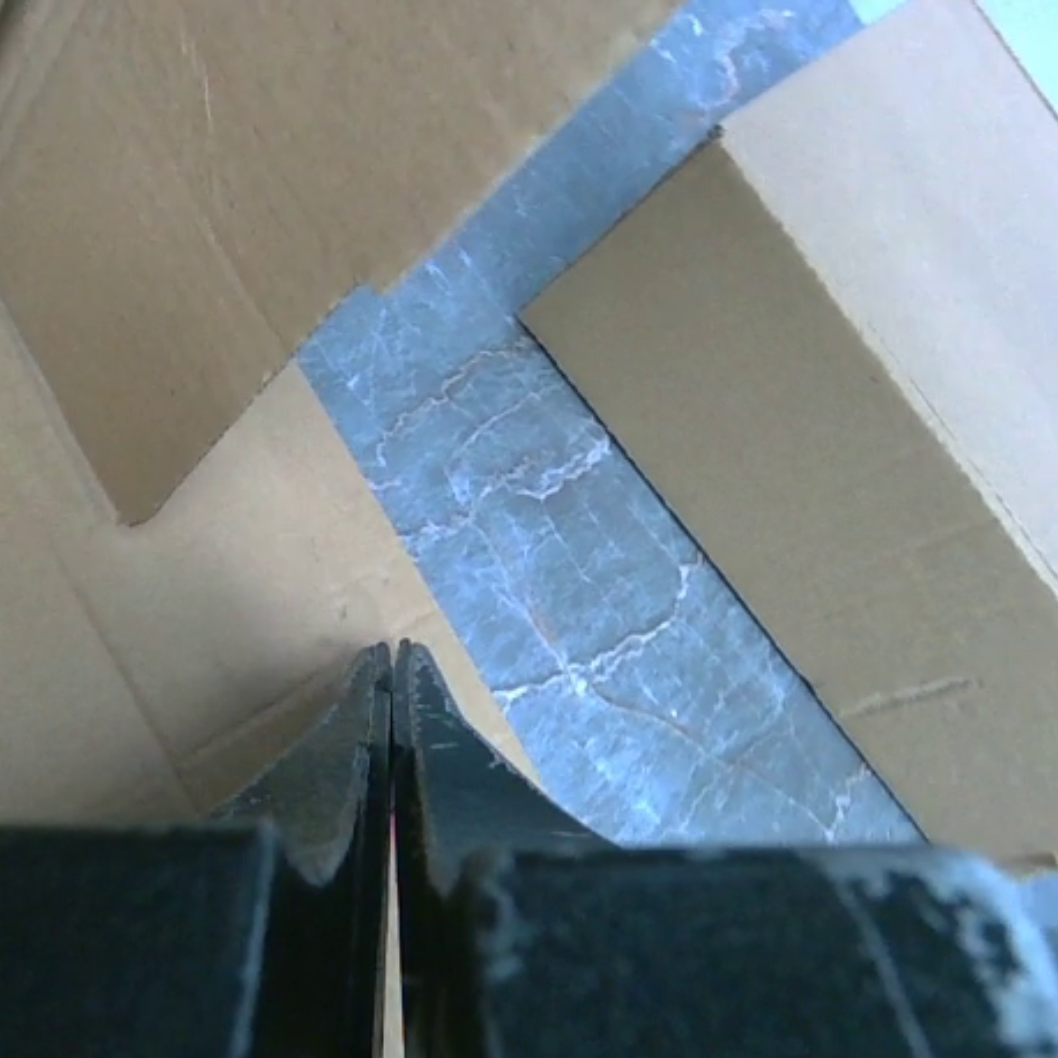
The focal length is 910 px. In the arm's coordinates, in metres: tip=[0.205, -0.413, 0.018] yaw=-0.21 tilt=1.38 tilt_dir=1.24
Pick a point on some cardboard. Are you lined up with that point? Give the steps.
Cardboard: at (851, 336)
Going straight down, the gripper lands at: (364, 691)
Gap right in the picture: about 0.070 m
Gap up in the picture: about 0.065 m
Picture right, in the arm's axes = (cos(yaw), sin(yaw)) = (cos(-0.21), sin(-0.21)) = (0.978, -0.208)
Picture up, in the arm's axes = (-sin(yaw), cos(yaw)) = (0.208, 0.978)
Move = gap right * picture right + gap up * picture up = 0.070 * (0.978, -0.208) + 0.065 * (0.208, 0.978) = (0.082, 0.049) m
New position = tip + move = (0.205, -0.413) + (0.082, 0.049) = (0.287, -0.364) m
Distance to move = sqrt(0.082^2 + 0.049^2) = 0.096 m
Lined up (within 0.02 m)? 0.096 >= 0.02, so no
